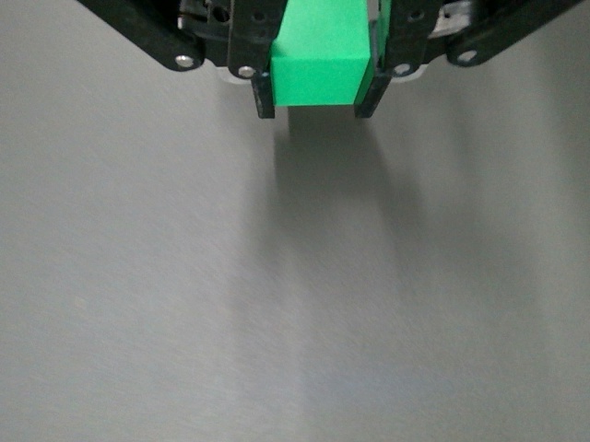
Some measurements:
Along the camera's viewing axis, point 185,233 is 7 inches out.
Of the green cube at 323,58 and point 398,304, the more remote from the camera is point 398,304.
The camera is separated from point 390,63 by 5 inches.
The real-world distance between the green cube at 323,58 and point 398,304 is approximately 4 inches.
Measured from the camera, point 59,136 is 7 inches away.
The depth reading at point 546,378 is 6 inches.
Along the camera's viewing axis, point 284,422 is 6 inches out.
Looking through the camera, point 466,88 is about 7 inches away.
